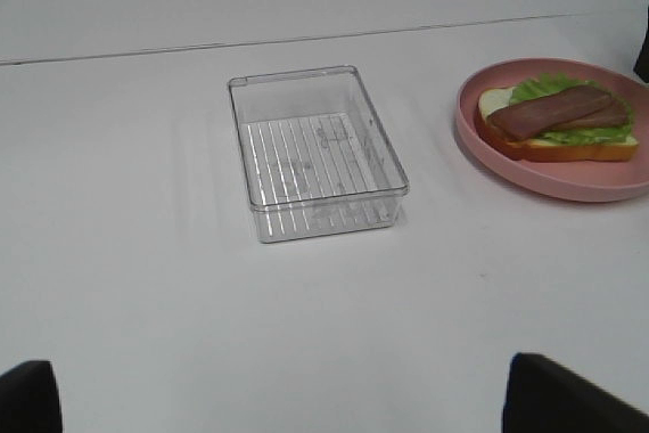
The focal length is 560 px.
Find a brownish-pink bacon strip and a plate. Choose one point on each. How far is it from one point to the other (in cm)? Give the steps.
Brownish-pink bacon strip: at (526, 119), depth: about 53.6 cm
Plate: at (576, 181), depth: about 52.5 cm
Offset in the image plane: about 7.3 cm
Depth offset = 53.6 - 52.5 = 1.1 cm
Straight-line distance = sqrt(offset in the image plane^2 + depth offset^2) = sqrt(7.3^2 + 1.1^2) = 7.4 cm
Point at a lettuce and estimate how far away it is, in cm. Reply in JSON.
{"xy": [541, 86], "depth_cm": 58.6}
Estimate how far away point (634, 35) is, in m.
0.70
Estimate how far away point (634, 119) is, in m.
0.57
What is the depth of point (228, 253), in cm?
48.0
